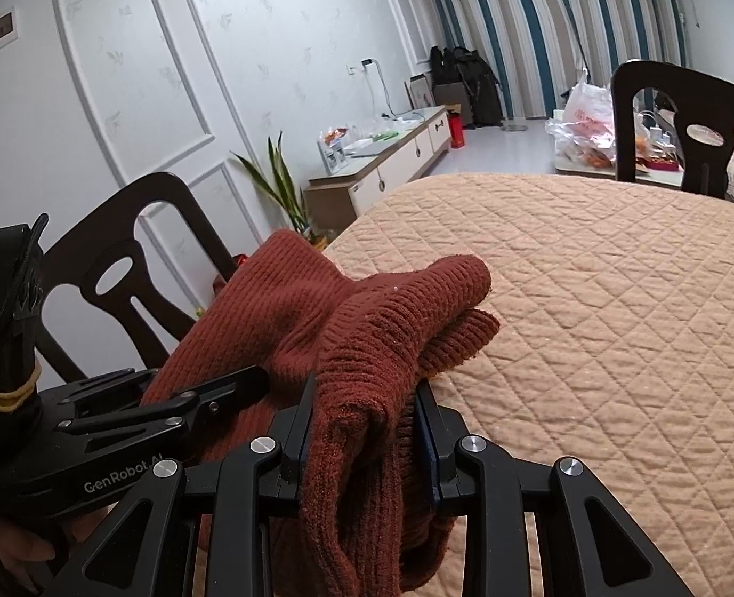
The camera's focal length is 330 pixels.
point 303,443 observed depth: 8.1 centimetres
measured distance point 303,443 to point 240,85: 166.9 centimetres
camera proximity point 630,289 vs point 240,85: point 630,289
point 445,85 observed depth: 289.6 centimetres
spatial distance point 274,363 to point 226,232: 137.9 centimetres
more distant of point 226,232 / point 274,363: point 226,232
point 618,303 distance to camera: 18.7 centimetres
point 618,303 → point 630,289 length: 2.1 centimetres
